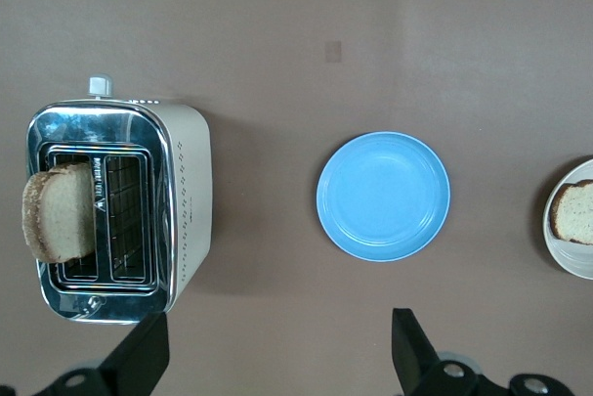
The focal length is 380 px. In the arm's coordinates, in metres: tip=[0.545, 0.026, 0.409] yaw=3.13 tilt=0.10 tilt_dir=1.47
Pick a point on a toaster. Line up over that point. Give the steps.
Toaster: pixel (117, 210)
Going straight down, the gripper lands at: (302, 163)
Gap right in the image ~ -0.201 m
Gap up in the image ~ -0.020 m
Image right, in the arm's axes = (cos(yaw), sin(yaw)) = (cos(3.13), sin(3.13)) = (-1.000, 0.012)
Image up, in the arm's axes = (-sin(yaw), cos(yaw)) = (-0.012, -1.000)
Move = gap right * image right + gap up * image up = -0.201 * (-1.000, 0.012) + (-0.020) * (-0.012, -1.000) = (0.201, 0.018) m
Goal = tip + move = (0.545, 0.026) + (0.201, 0.018) = (0.746, 0.044) m
Distance to move = sqrt(0.201**2 + 0.018**2) = 0.202 m
Lined up before moving (within 0.02 m)? 0.202 >= 0.02, so no
